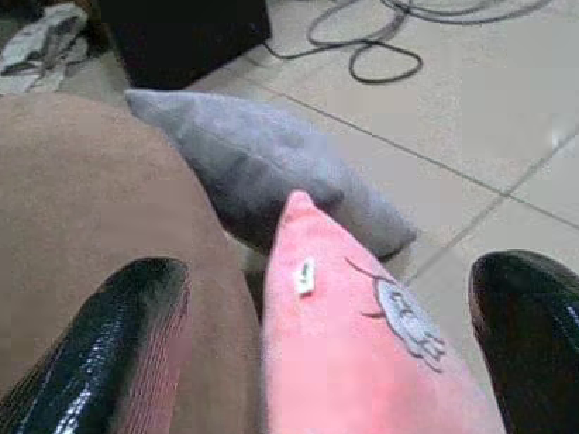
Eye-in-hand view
Question: How far into the scene is the surface at (307, 203), counting from the camera? Tell me briefly.
Answer: I'd estimate 17 inches.

Question: does the surface at (278, 407) exceed 20 inches in distance from the camera
Yes or no?
Answer: no

Question: Find which of the surface at (368, 81) and the surface at (490, 282) lies farther from the camera. Tell me briefly.
Answer: The surface at (368, 81) is the farther one.

Question: Can you measure the surface at (368, 81) to the surface at (289, 298)? Tell me briefly.
Answer: Close to 35 inches.

Question: Estimate depth: the surface at (58, 147). Tell me briefly.
Answer: Approximately 20 inches.

